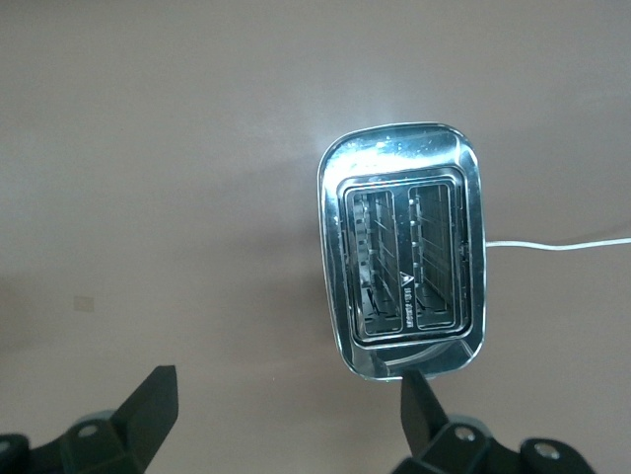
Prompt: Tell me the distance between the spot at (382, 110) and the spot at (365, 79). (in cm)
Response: 4.6 centimeters

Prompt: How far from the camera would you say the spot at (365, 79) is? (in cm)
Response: 51.3 centimeters

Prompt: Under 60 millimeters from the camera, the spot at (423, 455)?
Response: no

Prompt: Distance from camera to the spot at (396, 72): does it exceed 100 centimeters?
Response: no

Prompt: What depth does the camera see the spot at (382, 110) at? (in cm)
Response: 51.9 centimeters

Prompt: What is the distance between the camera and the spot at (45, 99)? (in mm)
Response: 519 millimeters

